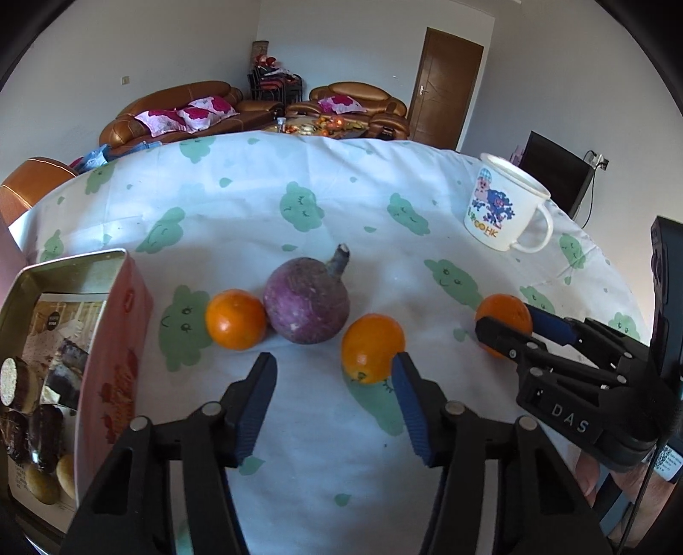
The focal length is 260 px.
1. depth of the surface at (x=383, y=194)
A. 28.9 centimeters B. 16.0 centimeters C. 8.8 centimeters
A
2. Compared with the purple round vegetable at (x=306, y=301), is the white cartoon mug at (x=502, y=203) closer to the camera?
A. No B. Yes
A
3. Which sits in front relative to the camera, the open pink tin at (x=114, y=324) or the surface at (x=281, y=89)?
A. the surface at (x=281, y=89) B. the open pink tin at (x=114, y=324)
B
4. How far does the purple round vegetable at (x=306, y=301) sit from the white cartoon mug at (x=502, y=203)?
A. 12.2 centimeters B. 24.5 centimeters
B
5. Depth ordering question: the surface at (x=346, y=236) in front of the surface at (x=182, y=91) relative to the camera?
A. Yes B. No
A
